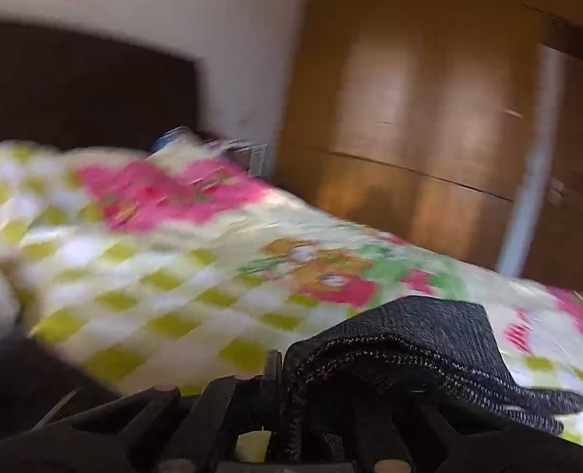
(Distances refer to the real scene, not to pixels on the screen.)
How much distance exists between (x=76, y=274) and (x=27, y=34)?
823 mm

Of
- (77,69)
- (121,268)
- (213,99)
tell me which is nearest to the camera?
(121,268)

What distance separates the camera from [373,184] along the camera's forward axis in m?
2.33

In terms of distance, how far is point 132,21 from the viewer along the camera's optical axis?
3.888 ft

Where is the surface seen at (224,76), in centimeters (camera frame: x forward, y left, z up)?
(183.1, 35.2, 87.2)

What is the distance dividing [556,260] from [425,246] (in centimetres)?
122.2

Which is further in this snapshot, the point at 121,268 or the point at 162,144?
the point at 162,144

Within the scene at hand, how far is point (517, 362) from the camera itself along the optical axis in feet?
1.66

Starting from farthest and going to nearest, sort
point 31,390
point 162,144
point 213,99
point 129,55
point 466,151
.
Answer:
point 466,151
point 213,99
point 162,144
point 129,55
point 31,390

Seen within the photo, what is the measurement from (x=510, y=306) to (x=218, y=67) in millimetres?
1710

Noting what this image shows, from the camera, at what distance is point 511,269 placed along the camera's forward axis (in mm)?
2221

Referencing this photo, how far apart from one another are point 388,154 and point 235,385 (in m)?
2.32

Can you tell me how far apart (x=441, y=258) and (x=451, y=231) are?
1195 millimetres

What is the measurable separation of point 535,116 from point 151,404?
8.112 feet

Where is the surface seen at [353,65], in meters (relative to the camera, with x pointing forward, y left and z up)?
(2.229, -0.408, 1.145)

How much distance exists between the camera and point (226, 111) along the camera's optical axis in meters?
1.96

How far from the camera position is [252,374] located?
39.3cm

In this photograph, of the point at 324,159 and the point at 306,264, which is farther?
the point at 324,159

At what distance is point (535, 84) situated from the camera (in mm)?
1789

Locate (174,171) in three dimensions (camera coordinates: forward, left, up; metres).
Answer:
(1.270, 0.421, 0.240)

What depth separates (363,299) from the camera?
26.27 inches

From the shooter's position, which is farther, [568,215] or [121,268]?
[568,215]

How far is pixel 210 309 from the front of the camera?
1.732ft
